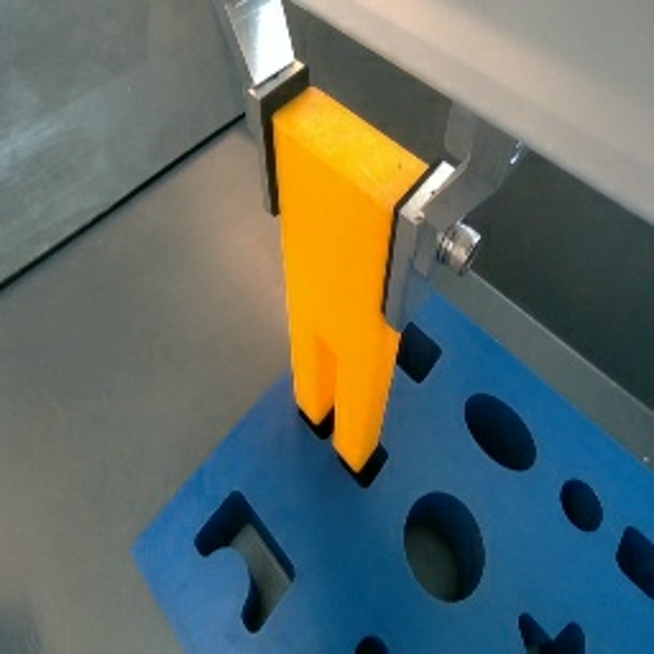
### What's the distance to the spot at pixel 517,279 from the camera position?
34.1 centimetres, roughly.

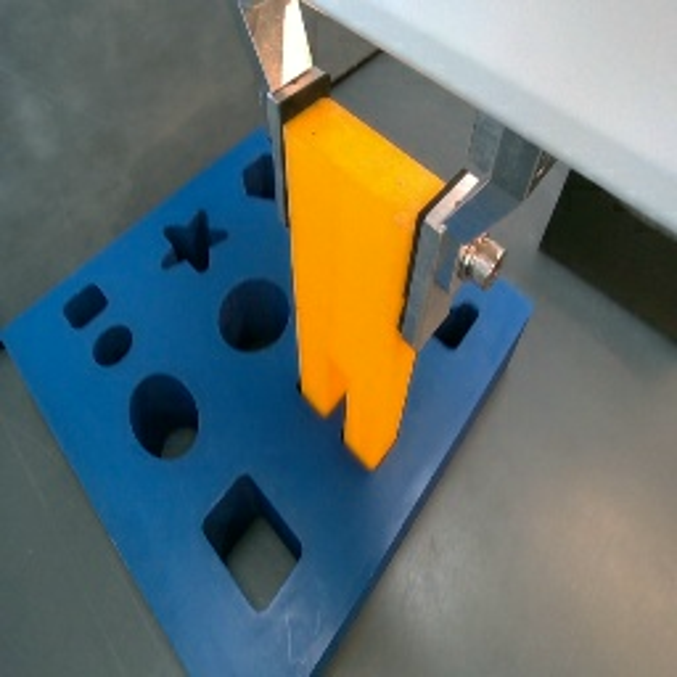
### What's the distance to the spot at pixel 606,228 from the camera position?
29.5 centimetres, roughly.

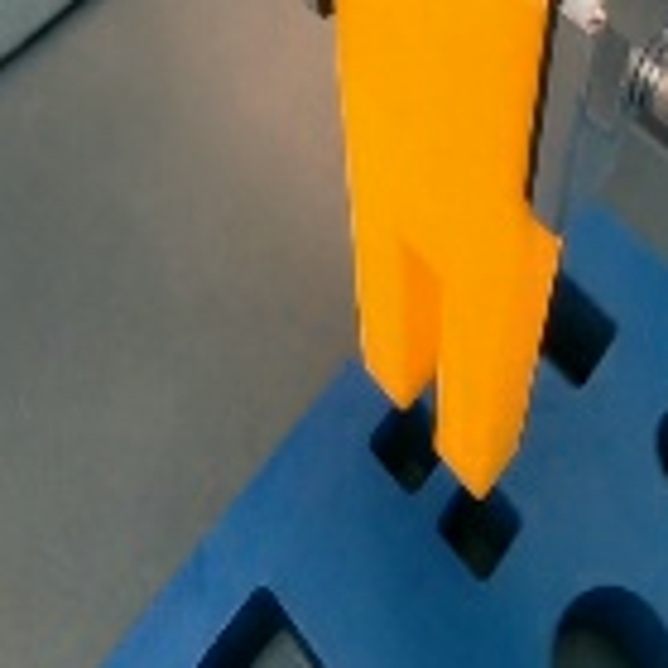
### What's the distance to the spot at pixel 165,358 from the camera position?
34.8 centimetres, roughly.

